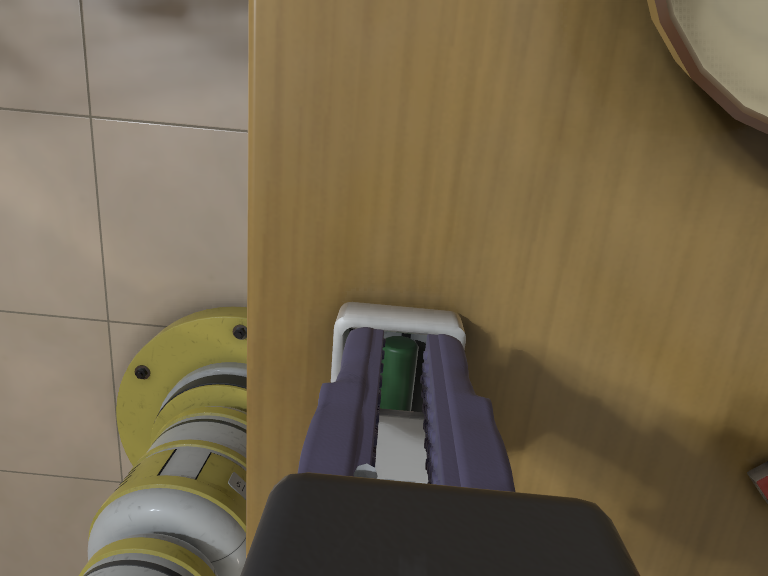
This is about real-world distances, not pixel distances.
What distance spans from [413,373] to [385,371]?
11mm

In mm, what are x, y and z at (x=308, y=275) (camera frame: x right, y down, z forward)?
(-29, -5, 202)

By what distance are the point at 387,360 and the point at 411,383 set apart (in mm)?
14

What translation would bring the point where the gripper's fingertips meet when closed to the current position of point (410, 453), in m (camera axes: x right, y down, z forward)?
(0.003, 0.034, 0.009)

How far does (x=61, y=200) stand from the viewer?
822 millimetres

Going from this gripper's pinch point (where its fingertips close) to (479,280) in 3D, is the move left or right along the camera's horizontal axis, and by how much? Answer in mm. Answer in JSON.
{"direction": "right", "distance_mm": 30}

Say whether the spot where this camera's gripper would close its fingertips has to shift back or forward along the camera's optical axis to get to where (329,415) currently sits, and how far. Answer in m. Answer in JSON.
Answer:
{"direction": "back", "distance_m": 0.053}

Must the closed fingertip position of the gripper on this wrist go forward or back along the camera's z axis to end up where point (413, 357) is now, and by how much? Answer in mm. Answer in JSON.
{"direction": "forward", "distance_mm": 28}

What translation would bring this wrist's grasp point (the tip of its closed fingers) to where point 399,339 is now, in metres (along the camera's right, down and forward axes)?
(0.000, -0.002, 0.033)

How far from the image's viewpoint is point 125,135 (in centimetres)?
78.6

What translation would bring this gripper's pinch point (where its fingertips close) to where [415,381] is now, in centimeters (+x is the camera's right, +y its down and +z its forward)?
(0.7, 1.6, 4.5)

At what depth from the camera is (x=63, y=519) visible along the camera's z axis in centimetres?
102.2

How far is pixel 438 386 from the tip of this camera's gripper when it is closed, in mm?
36

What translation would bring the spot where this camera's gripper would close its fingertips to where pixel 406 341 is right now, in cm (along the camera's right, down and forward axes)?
(0.2, -0.1, 3.2)

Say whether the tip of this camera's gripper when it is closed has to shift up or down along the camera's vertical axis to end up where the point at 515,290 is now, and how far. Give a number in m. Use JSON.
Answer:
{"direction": "up", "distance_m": 0.020}

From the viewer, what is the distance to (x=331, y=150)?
187 millimetres

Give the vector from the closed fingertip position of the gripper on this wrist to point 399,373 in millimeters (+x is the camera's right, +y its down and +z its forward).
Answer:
(0, 10, 27)

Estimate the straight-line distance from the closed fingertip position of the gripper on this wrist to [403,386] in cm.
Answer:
3.3

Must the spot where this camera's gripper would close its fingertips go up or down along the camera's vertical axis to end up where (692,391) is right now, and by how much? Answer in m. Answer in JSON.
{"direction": "down", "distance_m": 0.021}

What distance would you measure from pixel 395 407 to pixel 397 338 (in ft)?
0.09
